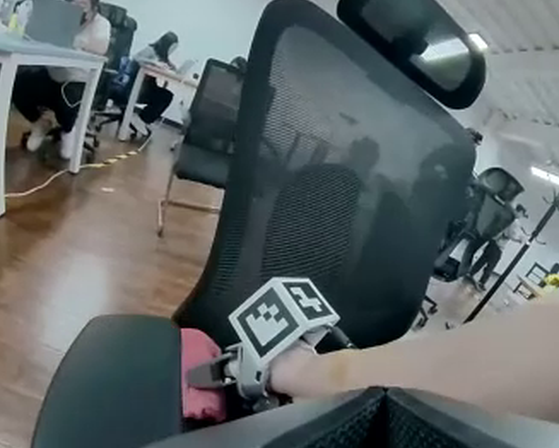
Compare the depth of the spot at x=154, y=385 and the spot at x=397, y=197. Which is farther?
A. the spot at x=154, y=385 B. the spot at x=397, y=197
B
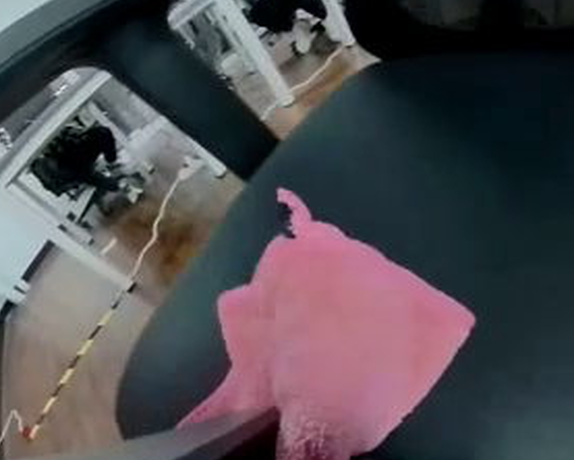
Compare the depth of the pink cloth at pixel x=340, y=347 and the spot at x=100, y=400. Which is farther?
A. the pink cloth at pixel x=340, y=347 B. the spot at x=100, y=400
B
